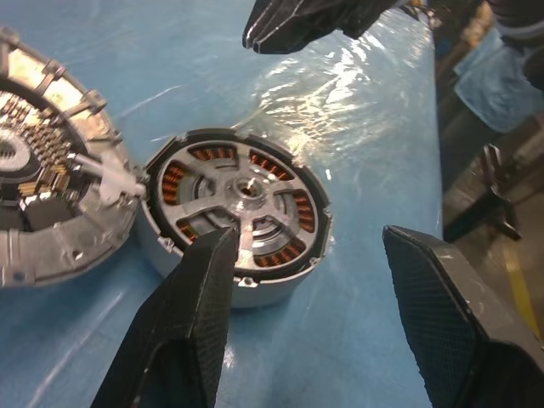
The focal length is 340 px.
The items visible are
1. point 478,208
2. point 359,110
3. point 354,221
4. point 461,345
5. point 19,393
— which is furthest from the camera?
point 478,208

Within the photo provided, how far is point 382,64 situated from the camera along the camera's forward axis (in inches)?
18.29

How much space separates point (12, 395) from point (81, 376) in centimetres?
1.9

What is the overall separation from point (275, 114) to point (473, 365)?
0.247 m

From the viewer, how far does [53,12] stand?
0.854 feet

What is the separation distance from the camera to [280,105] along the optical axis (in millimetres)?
291

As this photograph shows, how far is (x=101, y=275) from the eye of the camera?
0.463 ft

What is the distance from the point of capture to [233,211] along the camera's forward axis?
0.149m

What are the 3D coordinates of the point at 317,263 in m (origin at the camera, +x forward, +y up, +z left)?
(0.147, -0.025, -0.020)

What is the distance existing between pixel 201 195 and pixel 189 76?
0.527ft

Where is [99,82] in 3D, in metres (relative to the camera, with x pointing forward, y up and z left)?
(0.225, 0.086, 0.119)

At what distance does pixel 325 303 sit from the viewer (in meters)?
0.170

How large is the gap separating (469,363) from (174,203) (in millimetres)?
117

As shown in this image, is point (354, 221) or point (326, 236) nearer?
point (326, 236)

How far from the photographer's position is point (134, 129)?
0.682 ft

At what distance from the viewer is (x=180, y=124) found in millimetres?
226

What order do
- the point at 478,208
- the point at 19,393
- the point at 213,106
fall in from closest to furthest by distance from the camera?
the point at 19,393 < the point at 213,106 < the point at 478,208

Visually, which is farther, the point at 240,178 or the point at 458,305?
the point at 240,178

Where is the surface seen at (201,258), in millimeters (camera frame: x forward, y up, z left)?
(80, -12, 17)

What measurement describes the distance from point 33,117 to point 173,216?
6.1 cm

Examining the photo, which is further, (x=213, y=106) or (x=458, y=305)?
(x=213, y=106)

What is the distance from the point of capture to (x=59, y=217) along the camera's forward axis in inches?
4.35

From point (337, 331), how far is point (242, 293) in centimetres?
5.8
